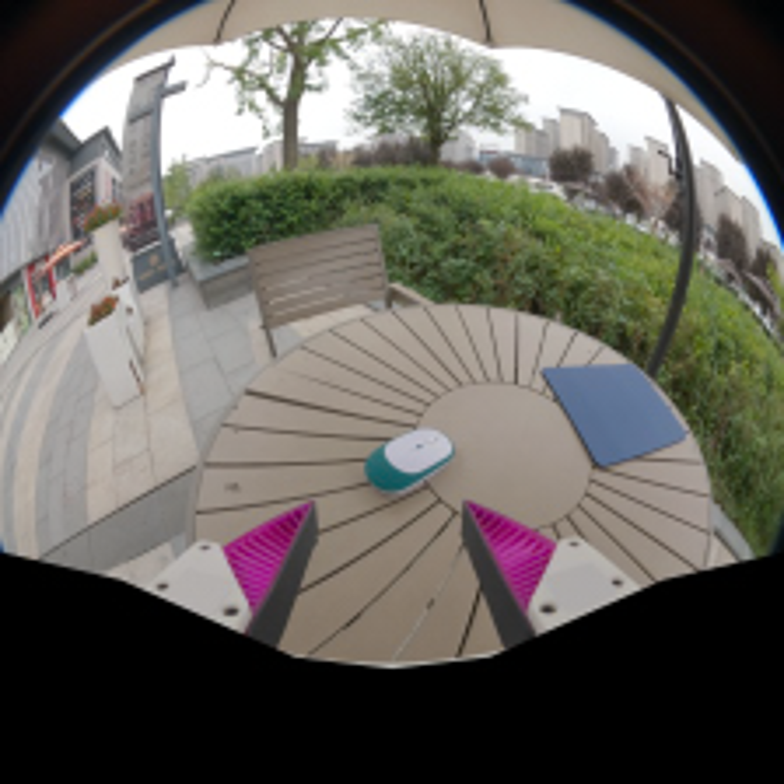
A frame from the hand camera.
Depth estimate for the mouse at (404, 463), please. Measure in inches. Roughly 12.0 inches from the viewpoint.
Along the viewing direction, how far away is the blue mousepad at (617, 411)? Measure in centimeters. The blue mousepad at (617, 411) sits about 38.3 centimeters away.
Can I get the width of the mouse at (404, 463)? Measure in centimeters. About 5.3 centimeters, judging by the image.
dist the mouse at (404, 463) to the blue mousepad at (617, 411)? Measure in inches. That's roughly 13.9 inches.
